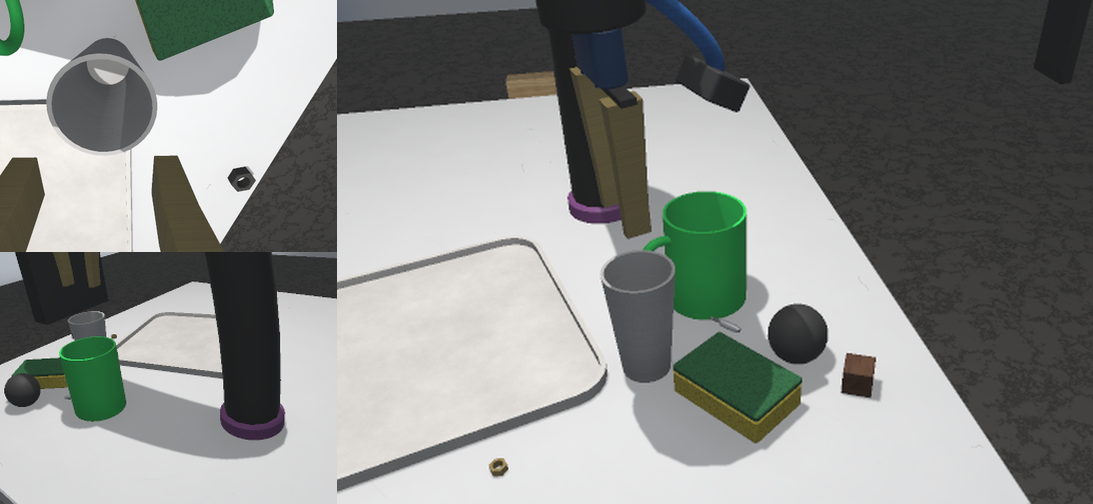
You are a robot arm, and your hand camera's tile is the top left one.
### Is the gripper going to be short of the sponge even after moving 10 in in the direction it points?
Nope.

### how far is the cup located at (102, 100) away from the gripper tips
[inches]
Straight-line range from the fingertips to the cup located at (102, 100): 5.1 in.

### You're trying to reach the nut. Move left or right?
To grasp the nut, the jaws have to slide right.

